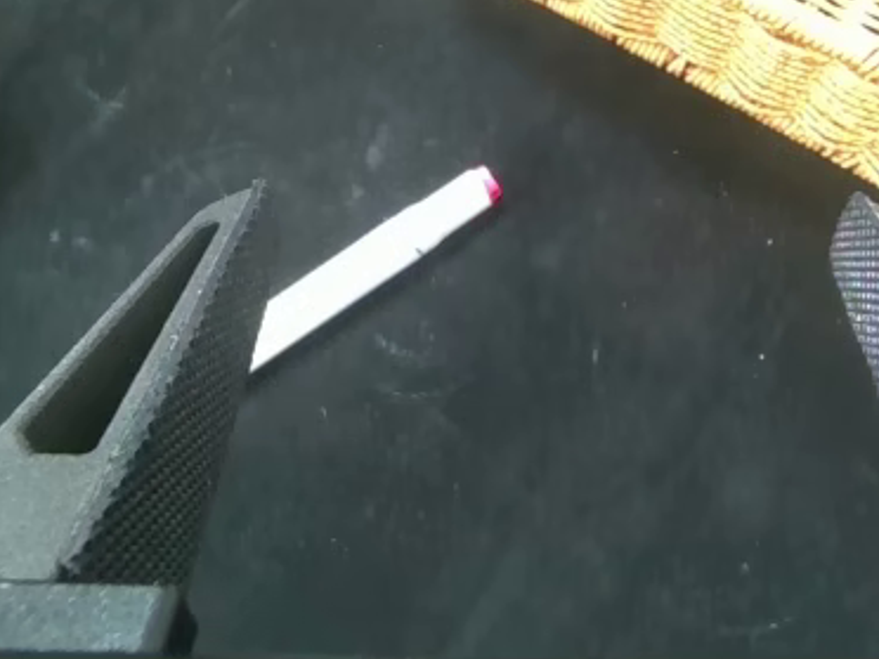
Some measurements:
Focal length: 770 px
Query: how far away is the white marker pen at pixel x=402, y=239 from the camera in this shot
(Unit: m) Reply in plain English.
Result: The camera sees the white marker pen at pixel x=402, y=239 at a depth of 0.281 m.
